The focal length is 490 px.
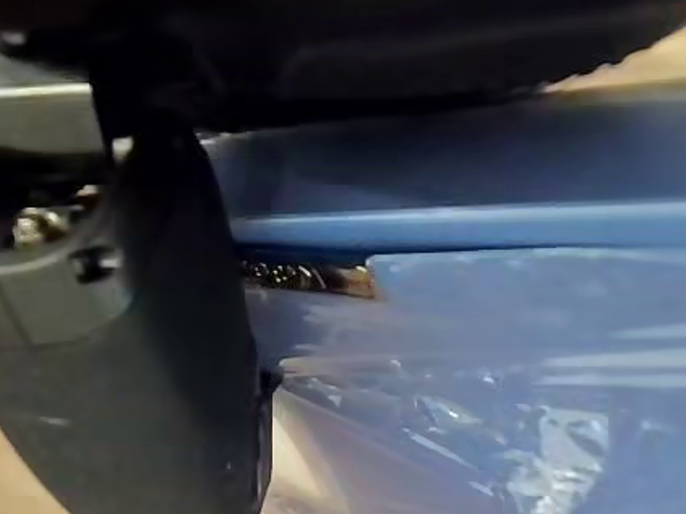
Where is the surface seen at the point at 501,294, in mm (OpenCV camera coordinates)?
(23, 6, 74)

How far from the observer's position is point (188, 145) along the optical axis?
0.204ft

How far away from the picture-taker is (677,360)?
3.01 inches

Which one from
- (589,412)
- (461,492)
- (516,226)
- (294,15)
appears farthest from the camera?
(461,492)

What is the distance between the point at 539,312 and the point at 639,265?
1.5 centimetres

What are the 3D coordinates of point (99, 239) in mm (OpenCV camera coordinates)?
(-24, -2, 48)

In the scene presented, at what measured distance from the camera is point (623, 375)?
81 millimetres

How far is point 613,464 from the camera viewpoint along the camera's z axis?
9.8 centimetres

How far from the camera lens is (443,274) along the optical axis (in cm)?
7.3

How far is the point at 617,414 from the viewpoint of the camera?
8.8 centimetres

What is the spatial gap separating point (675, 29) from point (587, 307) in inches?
1.42

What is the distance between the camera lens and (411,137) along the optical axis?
80mm

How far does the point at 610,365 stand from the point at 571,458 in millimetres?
30

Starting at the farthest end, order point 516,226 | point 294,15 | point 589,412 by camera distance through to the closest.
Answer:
point 589,412 > point 516,226 > point 294,15

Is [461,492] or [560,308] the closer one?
[560,308]

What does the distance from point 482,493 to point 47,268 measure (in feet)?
0.35

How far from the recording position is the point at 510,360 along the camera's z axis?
8.5 centimetres

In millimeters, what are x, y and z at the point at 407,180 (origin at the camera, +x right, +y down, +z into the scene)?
(10, -11, 74)

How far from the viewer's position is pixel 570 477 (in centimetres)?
10.4

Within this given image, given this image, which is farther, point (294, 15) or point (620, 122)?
point (620, 122)

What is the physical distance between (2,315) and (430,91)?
0.177 feet

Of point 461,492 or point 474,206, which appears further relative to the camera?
point 461,492
